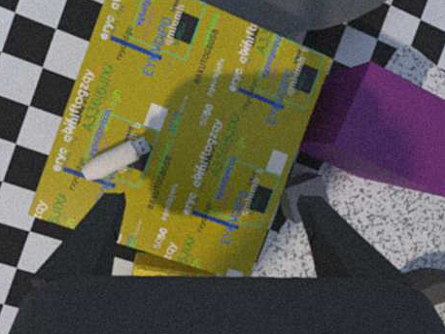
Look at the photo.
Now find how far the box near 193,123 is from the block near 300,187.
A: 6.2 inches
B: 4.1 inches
B
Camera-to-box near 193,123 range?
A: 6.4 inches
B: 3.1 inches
A
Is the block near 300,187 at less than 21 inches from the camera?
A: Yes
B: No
A
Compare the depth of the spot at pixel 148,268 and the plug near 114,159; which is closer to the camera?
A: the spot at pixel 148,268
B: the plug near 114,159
B
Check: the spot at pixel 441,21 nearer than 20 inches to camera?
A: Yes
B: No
A
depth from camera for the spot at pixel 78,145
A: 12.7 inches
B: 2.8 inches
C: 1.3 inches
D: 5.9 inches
D
